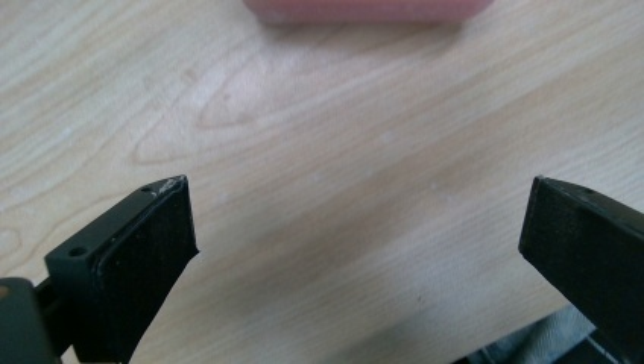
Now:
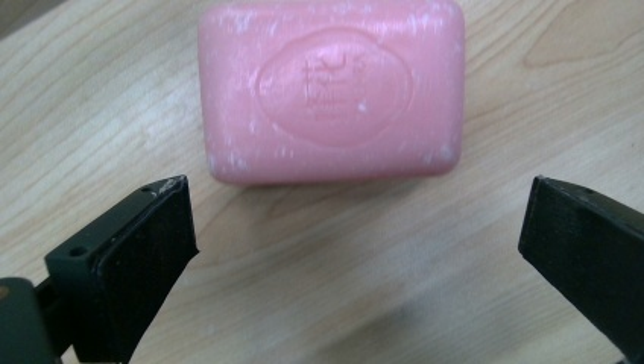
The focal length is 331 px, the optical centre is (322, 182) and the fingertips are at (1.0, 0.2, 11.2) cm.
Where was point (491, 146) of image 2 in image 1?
[531, 6]
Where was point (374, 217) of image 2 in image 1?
[405, 78]
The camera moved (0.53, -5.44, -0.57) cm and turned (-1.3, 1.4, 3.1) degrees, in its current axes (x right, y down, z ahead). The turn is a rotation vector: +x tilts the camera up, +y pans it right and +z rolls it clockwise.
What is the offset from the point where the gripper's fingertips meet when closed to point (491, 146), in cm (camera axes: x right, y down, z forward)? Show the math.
In image 1: (531, 6)
Lens distortion: small
Corrected for the turn = (531, 6) rotated by (1.3, -1.4, -3.1) degrees = (512, -12)
Parallax in y = -12 - 146 = -158 px
Pixels from centre = -12 - 182 = -194 px
Depth = (focal length * move down - pixels from centre * move ahead) / parallax = (331 * (-5.44) - (-194) * (-0.57)) / (-158) = (-1800.64 - 110.58) / (-158) = -1911.22 / (-158) = 12.1 cm
Right of the camera = (x - centre x) * depth / focal length = (491 - 322) * 12.1 / 331 = 6.2 cm
Down from the camera = (y - centre y) * depth / focal length = (146 - 182) * 12.1 / 331 = -1.3 cm
From the fingertips = (right, down, depth) - fingertips = (6.2, -1.3, 12.1) - (1.0, 0.2, 11.2) = (5.2, -1.5, 0.9) cm
Would the fingertips close on that exact spot? no
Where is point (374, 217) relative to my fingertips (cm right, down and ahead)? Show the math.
In image 1: (405, 78)
Lens distortion: small
Corrected for the turn = (405, 78) rotated by (1.3, -1.4, -3.1) degrees = (391, 66)
Parallax in y = 66 - 217 = -151 px
Pixels from centre = 66 - 182 = -116 px
Depth = (focal length * move down - pixels from centre * move ahead) / parallax = (331 * (-5.44) - (-116) * (-0.57)) / (-151) = (-1800.64 - 66.12) / (-151) = -1866.76 / (-151) = 12.4 cm
Right of the camera = (x - centre x) * depth / focal length = (374 - 322) * 12.4 / 331 = 1.9 cm
Down from the camera = (y - centre y) * depth / focal length = (217 - 182) * 12.4 / 331 = 1.3 cm
From the fingertips = (right, down, depth) - fingertips = (1.9, 1.3, 12.4) - (1.0, 0.2, 11.2) = (0.9, 1.1, 1.2) cm
Would the fingertips close on that exact spot? maybe
